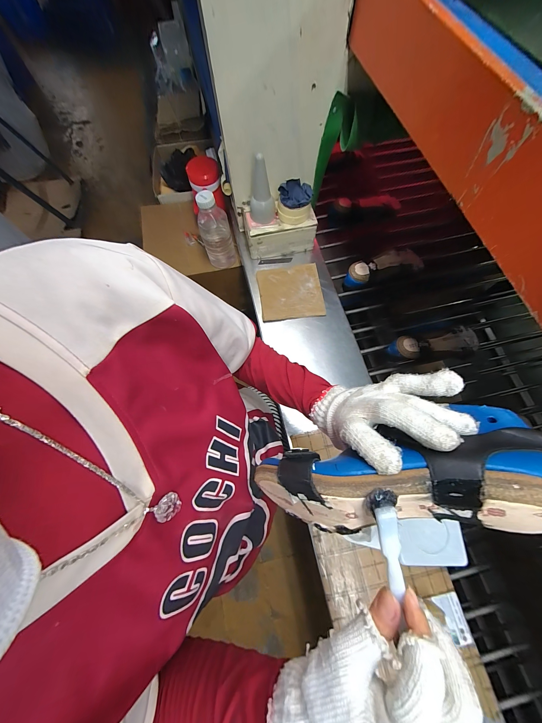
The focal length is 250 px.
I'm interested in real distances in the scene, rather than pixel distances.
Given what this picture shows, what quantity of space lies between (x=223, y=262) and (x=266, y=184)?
0.277 m

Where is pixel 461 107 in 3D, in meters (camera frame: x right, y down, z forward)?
(0.454, -0.604, 0.598)

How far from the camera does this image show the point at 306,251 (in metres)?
0.773

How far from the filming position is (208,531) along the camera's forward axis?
0.242 m

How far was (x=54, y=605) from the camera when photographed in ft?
0.450

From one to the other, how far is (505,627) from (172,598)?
1.045m

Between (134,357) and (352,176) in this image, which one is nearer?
(134,357)

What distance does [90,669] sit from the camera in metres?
0.158

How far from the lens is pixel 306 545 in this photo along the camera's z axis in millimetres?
1165

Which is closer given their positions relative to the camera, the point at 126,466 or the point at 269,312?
the point at 126,466

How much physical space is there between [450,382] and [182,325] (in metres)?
0.234

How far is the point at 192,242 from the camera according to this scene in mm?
911

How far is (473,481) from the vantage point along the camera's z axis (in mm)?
160

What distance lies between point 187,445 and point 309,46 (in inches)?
28.45

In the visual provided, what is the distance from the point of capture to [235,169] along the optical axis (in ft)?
2.138

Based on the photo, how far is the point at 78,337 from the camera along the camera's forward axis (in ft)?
0.528

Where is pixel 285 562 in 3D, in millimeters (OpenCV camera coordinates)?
(67, 919, 1150)

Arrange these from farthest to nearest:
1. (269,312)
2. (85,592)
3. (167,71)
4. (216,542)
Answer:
(167,71) > (269,312) > (216,542) > (85,592)

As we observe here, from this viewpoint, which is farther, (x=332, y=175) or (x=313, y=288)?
(x=332, y=175)

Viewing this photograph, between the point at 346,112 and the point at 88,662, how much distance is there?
0.888 metres

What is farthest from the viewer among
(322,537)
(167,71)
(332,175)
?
(167,71)

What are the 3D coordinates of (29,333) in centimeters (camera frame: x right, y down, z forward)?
(-14.0, -1.6, 14.6)

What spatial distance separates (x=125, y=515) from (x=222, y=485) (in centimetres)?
9.7
